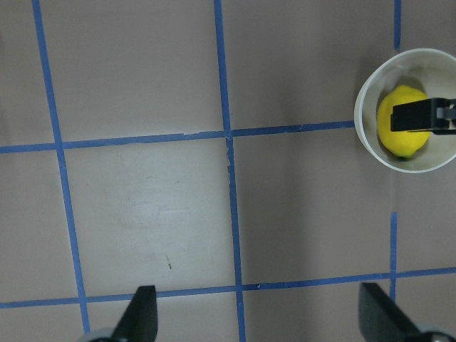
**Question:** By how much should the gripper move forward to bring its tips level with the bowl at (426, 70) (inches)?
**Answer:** Roughly 11.6 in.

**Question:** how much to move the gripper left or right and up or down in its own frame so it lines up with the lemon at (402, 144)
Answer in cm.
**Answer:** 20.6 cm right, 6.3 cm up.

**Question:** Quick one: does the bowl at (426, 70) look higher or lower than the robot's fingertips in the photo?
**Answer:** Higher.

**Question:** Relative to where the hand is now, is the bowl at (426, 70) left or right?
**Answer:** Right.

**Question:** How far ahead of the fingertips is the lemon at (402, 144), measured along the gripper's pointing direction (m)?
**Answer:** Roughly 0.272 m.

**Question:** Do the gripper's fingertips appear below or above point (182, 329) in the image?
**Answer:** Above.

